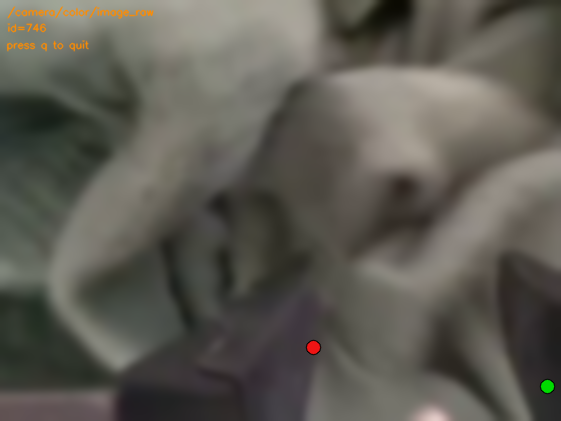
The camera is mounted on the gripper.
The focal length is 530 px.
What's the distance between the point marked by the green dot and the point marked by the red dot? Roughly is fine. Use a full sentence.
The real-world distance between the point marked by the green dot and the point marked by the red dot is approximately 4 centimetres.
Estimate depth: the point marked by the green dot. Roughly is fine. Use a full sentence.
The point marked by the green dot appears at a camera distance of 8 centimetres.
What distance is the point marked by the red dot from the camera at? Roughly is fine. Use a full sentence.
The distance between the lens and the point marked by the red dot is 10 centimetres.
